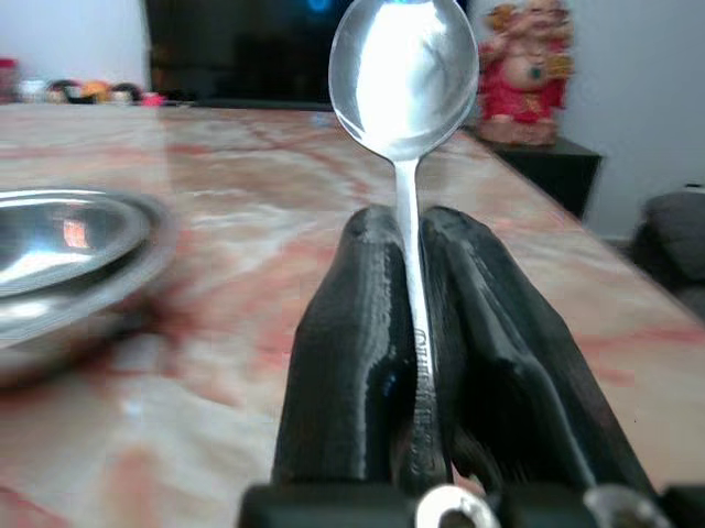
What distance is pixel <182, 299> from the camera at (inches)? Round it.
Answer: Its depth is about 11 inches.
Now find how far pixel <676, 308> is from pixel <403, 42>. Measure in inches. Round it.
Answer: approx 11 inches
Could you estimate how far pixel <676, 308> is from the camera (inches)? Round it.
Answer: About 11 inches from the camera.
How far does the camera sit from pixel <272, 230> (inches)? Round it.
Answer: The camera is 15 inches from pixel <272, 230>.
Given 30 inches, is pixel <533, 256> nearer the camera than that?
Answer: Yes
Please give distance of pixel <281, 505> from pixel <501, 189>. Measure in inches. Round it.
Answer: I get 19 inches.
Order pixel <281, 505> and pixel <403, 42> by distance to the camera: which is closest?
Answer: Pixel <281, 505> is nearer the lens.
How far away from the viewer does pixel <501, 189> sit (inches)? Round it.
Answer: It's about 20 inches away.
